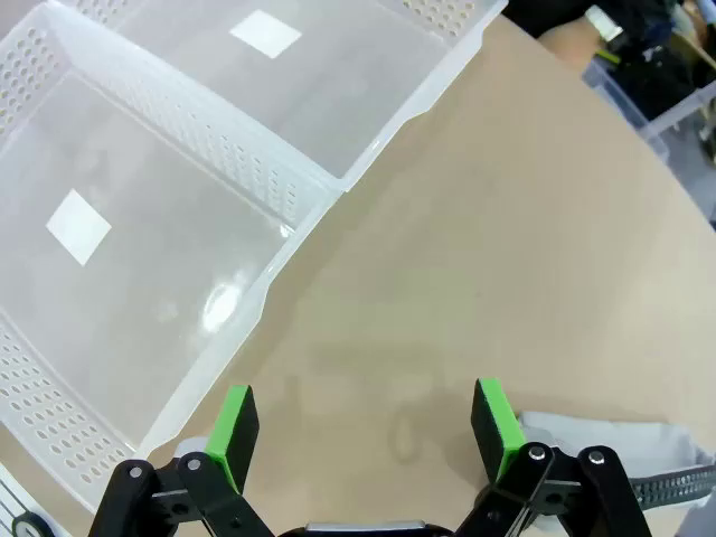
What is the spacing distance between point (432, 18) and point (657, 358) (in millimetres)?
364

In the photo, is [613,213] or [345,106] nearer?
[345,106]

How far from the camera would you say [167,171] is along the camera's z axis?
25.8 centimetres

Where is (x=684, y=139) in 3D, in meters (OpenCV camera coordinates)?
(1.639, -0.691, 1.485)

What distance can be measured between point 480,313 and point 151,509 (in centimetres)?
24.3

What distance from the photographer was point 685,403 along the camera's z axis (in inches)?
11.88

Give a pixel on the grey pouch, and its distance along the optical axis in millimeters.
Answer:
(627, 442), 284 millimeters

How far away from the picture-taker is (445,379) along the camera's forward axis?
269 millimetres

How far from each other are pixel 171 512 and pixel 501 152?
31.5cm

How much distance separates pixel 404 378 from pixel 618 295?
20.4cm

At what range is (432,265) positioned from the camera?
0.279 m

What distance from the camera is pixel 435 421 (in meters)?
0.263

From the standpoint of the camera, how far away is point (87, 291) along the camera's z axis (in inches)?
9.35

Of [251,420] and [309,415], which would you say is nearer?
[251,420]

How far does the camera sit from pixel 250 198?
0.260 m

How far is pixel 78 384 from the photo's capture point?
0.228 m

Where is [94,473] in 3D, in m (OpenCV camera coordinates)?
(-0.151, 0.113, 0.178)

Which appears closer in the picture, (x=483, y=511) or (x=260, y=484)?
(x=483, y=511)
